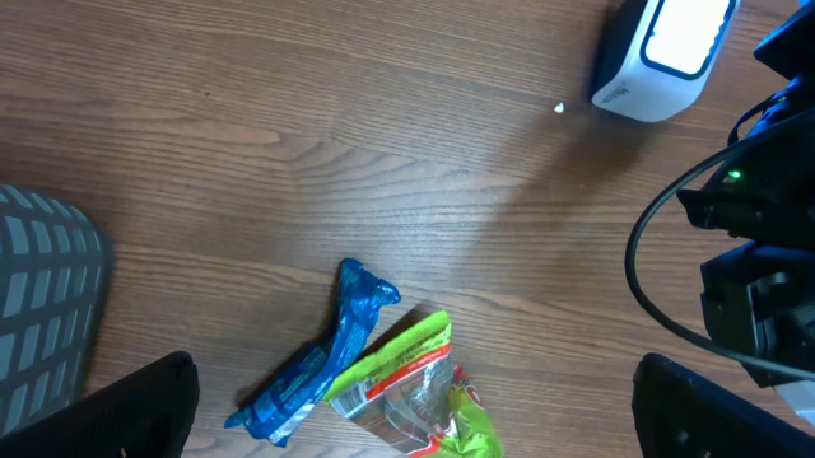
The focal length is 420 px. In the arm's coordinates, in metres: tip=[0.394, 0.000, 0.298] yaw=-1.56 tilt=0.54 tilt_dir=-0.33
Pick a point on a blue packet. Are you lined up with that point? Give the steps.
Blue packet: pixel (275, 411)
Spot straight below the gripper: (348, 282)
Error right in the picture ≈ -0.059 m
Error up in the picture ≈ -0.105 m
Picture right, in the arm's axes = (cos(yaw), sin(yaw)) = (cos(-1.56), sin(-1.56)) = (0.011, -1.000)
Picture up, in the arm's axes = (-sin(yaw), cos(yaw)) = (1.000, 0.011)
Move = error right × picture right + error up × picture up = -0.059 × (0.011, -1.000) + (-0.105) × (1.000, 0.011) = (-0.106, 0.058) m
Target = tip + move = (0.394, 0.000) + (-0.106, 0.058) = (0.288, 0.058) m
Length of the move = √((-0.106)² + 0.058²) = 0.121 m
Lined up (within 0.02 m)? 0.121 ≥ 0.02, so no
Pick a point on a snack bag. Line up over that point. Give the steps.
Snack bag: pixel (403, 393)
Spot straight below the gripper: (348, 282)
Error right in the picture ≈ 0.045 m
Error up in the picture ≈ -0.090 m
Picture right, in the arm's axes = (cos(yaw), sin(yaw)) = (cos(-1.56), sin(-1.56)) = (0.011, -1.000)
Picture up, in the arm's axes = (-sin(yaw), cos(yaw)) = (1.000, 0.011)
Move = error right × picture right + error up × picture up = 0.045 × (0.011, -1.000) + (-0.090) × (1.000, 0.011) = (-0.090, -0.046) m
Target = tip + move = (0.394, 0.000) + (-0.090, -0.046) = (0.304, -0.046) m
Length of the move = √((-0.090)² + (-0.046)²) = 0.101 m
Lined up to begin with (within 0.02 m)? 0.101 ≥ 0.02, so no
